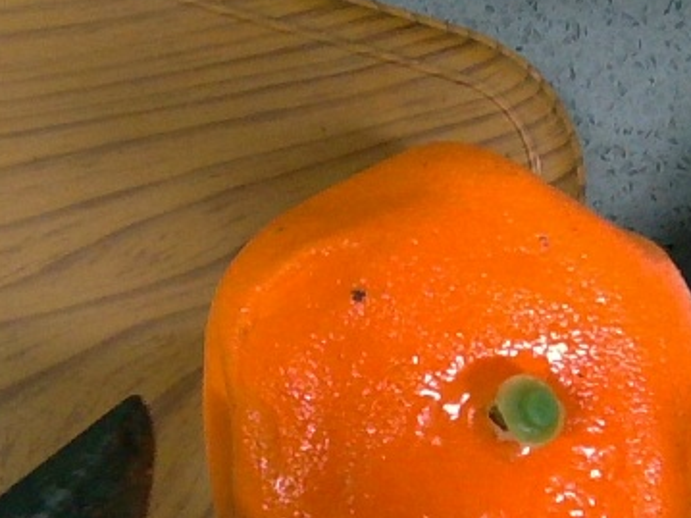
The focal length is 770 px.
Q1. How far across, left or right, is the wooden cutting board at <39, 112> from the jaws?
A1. Just about 2.9 in left.

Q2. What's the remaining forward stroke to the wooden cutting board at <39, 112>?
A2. That'd be 2.4 in.

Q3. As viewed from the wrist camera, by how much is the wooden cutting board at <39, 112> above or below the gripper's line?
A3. Just 0.9 in up.

